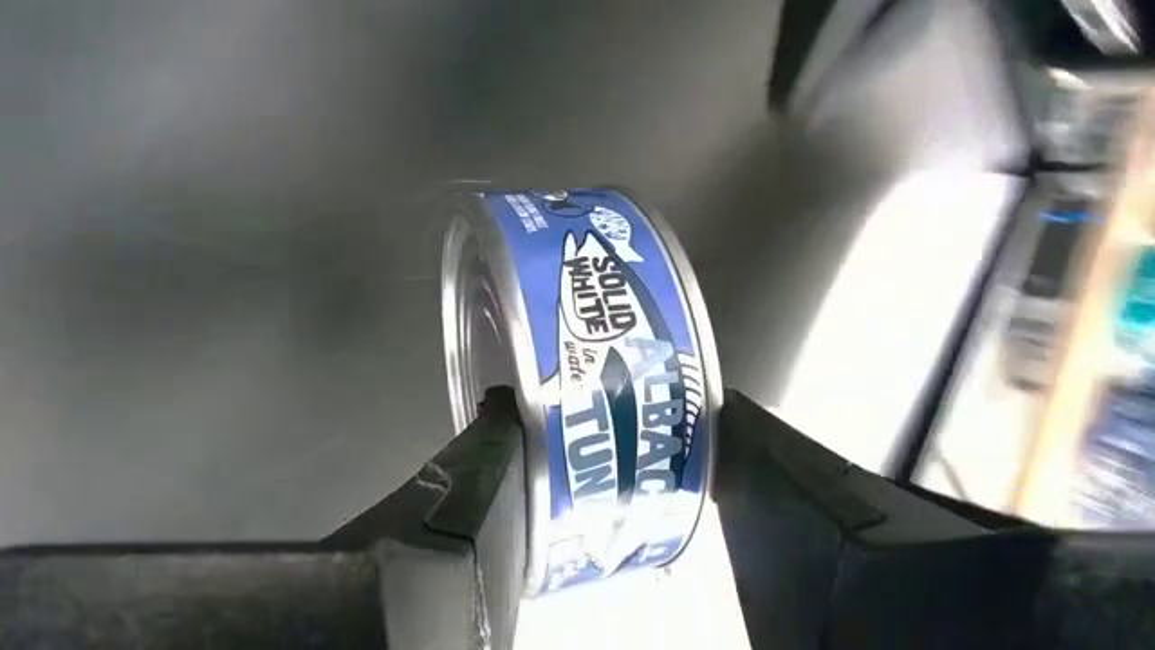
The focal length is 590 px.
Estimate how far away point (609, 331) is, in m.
0.092
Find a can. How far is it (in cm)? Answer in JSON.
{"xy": [574, 322], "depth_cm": 9.1}
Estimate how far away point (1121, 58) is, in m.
0.180
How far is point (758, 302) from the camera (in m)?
0.349
